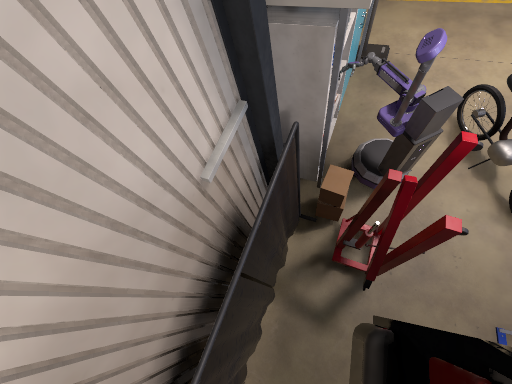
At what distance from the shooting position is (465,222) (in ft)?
8.126

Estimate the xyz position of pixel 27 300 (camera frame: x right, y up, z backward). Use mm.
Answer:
(-671, -319, -702)

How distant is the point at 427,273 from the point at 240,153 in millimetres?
2174

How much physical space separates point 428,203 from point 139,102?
2932mm

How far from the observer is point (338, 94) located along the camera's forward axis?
113.08 inches

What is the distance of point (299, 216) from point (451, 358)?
7.719 feet

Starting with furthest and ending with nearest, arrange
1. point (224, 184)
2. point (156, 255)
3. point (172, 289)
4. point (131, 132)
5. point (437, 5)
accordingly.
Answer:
1. point (437, 5)
2. point (224, 184)
3. point (172, 289)
4. point (156, 255)
5. point (131, 132)

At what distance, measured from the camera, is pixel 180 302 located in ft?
5.236

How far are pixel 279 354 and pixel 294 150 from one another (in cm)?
199.8

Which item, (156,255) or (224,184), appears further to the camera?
(224,184)

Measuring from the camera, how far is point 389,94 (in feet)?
10.782

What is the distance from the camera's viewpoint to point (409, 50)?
354.2 cm

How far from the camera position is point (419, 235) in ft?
5.032

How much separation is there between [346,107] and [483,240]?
2.157m

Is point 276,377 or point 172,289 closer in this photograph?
point 172,289

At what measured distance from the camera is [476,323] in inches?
83.90

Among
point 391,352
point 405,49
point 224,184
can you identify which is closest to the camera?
point 391,352

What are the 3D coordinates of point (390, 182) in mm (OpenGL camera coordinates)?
(755, 53, -1341)

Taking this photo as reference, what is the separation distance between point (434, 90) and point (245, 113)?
2963mm

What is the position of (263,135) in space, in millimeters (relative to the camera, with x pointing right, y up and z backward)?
(64, 481, -2036)

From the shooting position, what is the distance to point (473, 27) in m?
3.508

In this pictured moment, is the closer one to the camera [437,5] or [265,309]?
[265,309]

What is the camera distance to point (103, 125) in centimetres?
77.4
